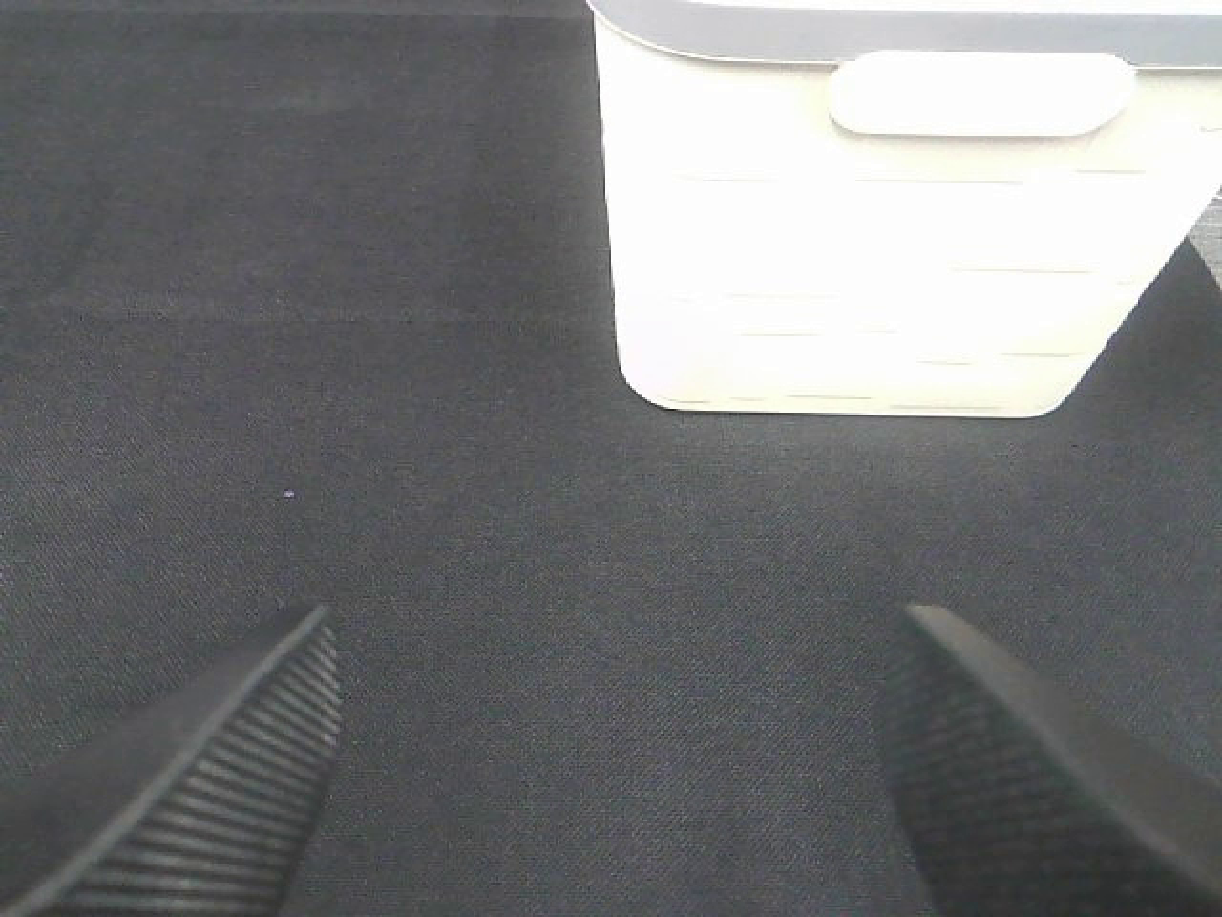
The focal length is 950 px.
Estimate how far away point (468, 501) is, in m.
0.422
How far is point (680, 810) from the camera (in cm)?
34.0
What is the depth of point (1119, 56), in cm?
28.3
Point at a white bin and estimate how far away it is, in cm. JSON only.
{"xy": [898, 213], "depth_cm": 33.8}
